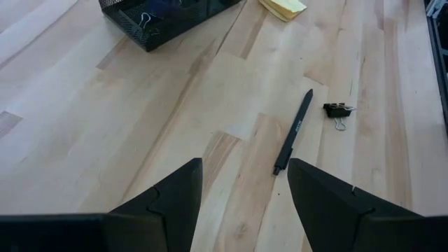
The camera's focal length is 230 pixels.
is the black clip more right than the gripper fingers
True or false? True
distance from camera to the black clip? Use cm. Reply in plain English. Looking through the camera, the black clip is about 31.3 centimeters away.
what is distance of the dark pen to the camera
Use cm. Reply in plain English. The range from the camera to the dark pen is 29.0 centimeters.
